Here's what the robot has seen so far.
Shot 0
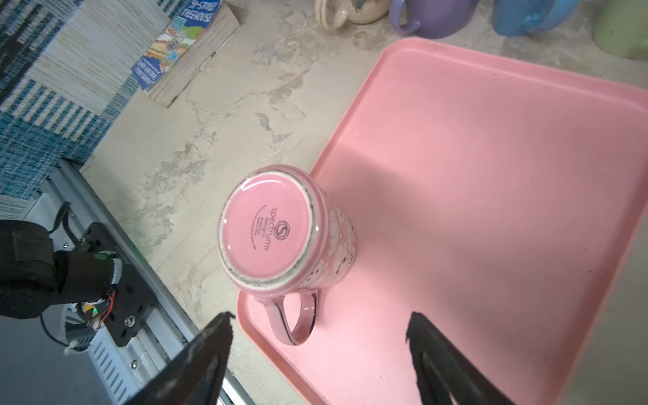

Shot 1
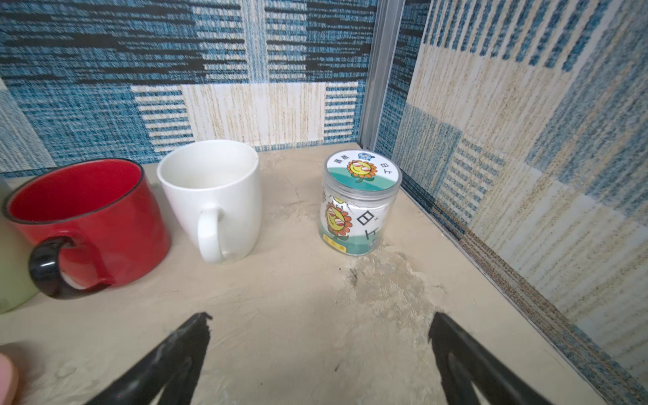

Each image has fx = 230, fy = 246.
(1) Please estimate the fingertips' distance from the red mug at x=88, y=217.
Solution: 18.7 cm.
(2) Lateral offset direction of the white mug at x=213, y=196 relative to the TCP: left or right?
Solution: Left.
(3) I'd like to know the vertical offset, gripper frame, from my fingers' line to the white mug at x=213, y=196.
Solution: Up 1.1 cm.
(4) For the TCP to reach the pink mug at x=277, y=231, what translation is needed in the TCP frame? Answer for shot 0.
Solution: Left 2.7 cm, up 0.1 cm, forward 6.6 cm.
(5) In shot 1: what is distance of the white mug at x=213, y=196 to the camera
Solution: 17.4 cm.
